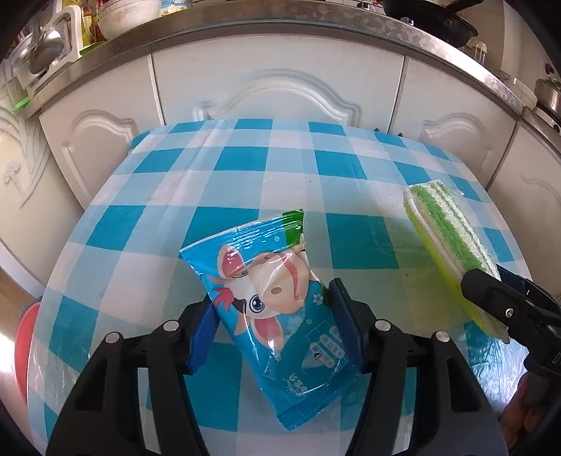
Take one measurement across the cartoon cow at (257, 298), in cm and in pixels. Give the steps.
Real span ≈ 4.6 cm
Edges: (213, 299), (304, 298)
Span in the image = √((304 - 213)² + (299 - 298)²) = 91 px
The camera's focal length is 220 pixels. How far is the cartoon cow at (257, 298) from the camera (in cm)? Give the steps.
Depth = focal length × real span / span in the image = 220 × 4.6 / 91 = 11.1 cm
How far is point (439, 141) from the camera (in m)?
0.33
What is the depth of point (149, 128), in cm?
32.1
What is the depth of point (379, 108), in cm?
29.9
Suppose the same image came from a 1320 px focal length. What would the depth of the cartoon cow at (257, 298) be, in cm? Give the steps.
Depth = focal length × real span / span in the image = 1320 × 4.6 / 91 = 66.7 cm
